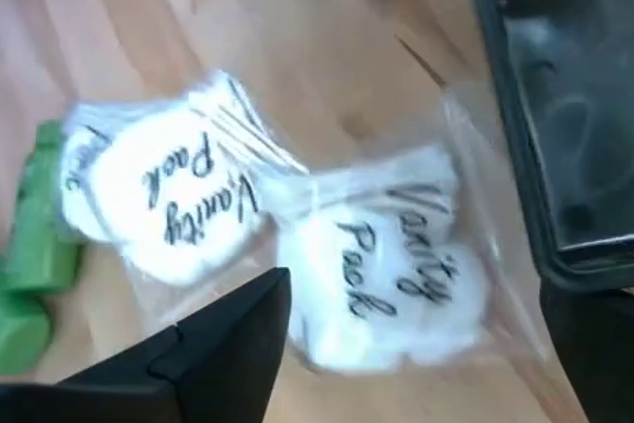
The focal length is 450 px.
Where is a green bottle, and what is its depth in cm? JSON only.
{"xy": [44, 253], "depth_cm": 23.2}
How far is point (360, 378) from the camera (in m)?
0.171
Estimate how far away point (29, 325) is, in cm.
23.4
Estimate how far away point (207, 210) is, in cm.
18.6
